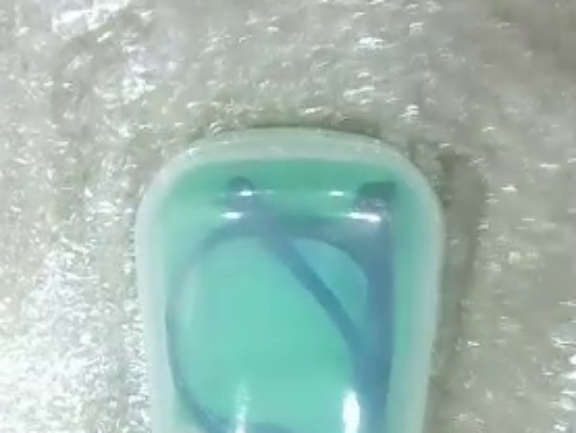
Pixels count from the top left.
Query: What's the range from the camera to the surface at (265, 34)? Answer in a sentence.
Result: The surface at (265, 34) has a depth from the camera of 157 millimetres.
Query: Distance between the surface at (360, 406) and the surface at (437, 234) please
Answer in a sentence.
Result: A string stretched from the surface at (360, 406) to the surface at (437, 234) would measure 40 millimetres.
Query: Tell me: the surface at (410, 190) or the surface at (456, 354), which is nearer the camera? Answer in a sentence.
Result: Of the surface at (410, 190) and the surface at (456, 354), the camera is closer to the surface at (410, 190).
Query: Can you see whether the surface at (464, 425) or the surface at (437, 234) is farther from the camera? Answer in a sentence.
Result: For the surface at (464, 425) versus the surface at (437, 234), the deeper object is the surface at (464, 425).
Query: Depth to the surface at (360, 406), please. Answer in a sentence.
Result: The range from the camera to the surface at (360, 406) is 154 millimetres.
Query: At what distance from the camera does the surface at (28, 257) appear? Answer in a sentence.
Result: Seen from the camera, the surface at (28, 257) lies at a depth of 173 millimetres.
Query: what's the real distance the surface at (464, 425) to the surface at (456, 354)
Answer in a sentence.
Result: The direct distance between the surface at (464, 425) and the surface at (456, 354) works out to 22 millimetres.
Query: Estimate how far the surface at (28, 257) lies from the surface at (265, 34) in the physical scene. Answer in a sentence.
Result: The segment joining the surface at (265, 34) and the surface at (28, 257) has a length of 75 millimetres.
